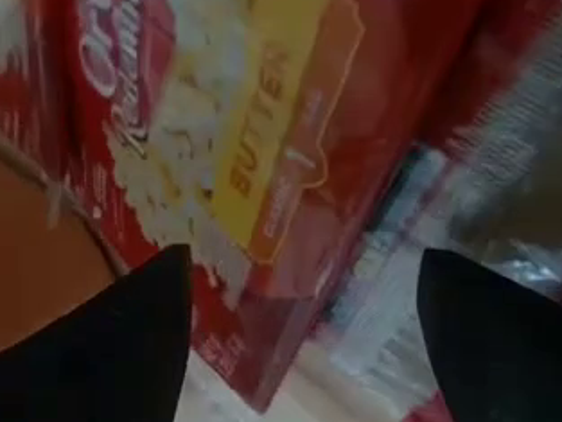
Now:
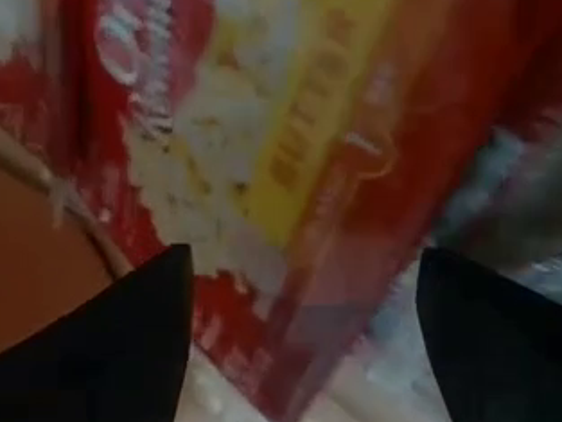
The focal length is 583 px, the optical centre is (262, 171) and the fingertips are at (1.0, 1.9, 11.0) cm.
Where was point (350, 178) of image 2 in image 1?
[294, 188]
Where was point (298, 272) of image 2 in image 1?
[260, 267]
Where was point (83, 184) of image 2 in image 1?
[76, 182]
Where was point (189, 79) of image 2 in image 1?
[157, 95]
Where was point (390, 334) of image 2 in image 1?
[347, 324]
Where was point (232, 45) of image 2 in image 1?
[191, 67]
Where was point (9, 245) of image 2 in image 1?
[12, 235]
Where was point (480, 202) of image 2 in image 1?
[410, 209]
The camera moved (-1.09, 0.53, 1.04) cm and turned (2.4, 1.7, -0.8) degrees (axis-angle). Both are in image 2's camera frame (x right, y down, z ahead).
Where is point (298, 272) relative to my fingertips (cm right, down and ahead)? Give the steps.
Same point in image 1: (260, 267)
Lens distortion: small
With the camera's turn undone = (260, 267) rotated by (-2.4, -1.7, 0.8) degrees = (241, 292)
Parallax in x = 241 - 298 = -57 px
Pixels from centre = 241 - 262 = -21 px
Depth = (focal length · move right - pixels from centre · move ahead) / parallax = (583 · (-1.09) - (-21) · 1.04) / (-57) = (-635.47 - (-21.84)) / (-57) = -613.63 / (-57) = 10.8 cm
Right of the camera = (x - centre x) · depth / focal length = (298 - 262) · 10.8 / 583 = 0.7 cm
Down from the camera = (y - centre y) · depth / focal length = (272 - 171) · 10.8 / 583 = 1.9 cm
Offset = (right, down, depth) - fingertips = (0.7, 1.9, 10.8) - (1.0, 1.9, 11.0) = (-0.3, 0.0, -0.2) cm
Between the fingers? yes
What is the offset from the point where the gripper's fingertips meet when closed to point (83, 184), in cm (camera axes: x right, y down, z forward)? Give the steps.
Same point in image 1: (76, 182)
Lens distortion: small
With the camera's turn undone = (76, 182) rotated by (-2.4, -1.7, 0.8) degrees = (56, 204)
Parallax in x = 56 - 83 = -27 px
Pixels from centre = 56 - 262 = -206 px
Depth = (focal length · move right - pixels from centre · move ahead) / parallax = (583 · (-1.09) - (-206) · 1.04) / (-27) = (-635.47 - (-214.24)) / (-27) = -421.23 / (-27) = 15.6 cm
Right of the camera = (x - centre x) · depth / focal length = (83 - 262) · 15.6 / 583 = -4.8 cm
Down from the camera = (y - centre y) · depth / focal length = (184 - 171) · 15.6 / 583 = 0.3 cm
Offset = (right, down, depth) - fingertips = (-4.8, 0.3, 15.6) - (1.0, 1.9, 11.0) = (-5.8, -1.6, 4.6) cm
Between the fingers? no
